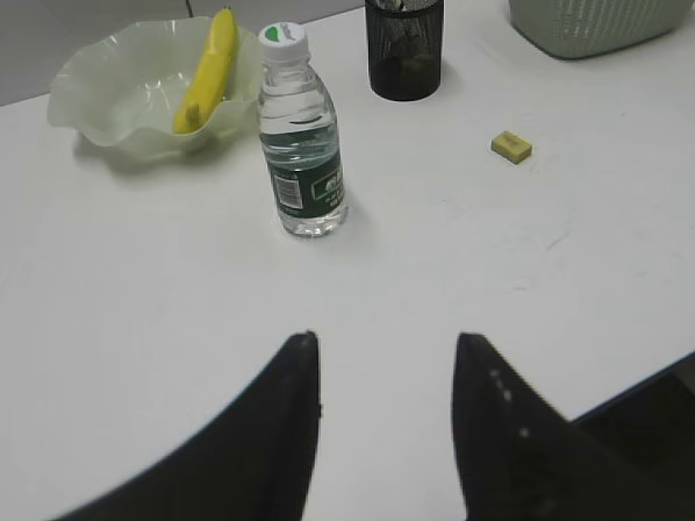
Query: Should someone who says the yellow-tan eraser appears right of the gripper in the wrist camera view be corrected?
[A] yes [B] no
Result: [B] no
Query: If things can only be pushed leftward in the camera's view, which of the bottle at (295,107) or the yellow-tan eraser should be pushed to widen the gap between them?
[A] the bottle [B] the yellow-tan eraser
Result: [A] the bottle
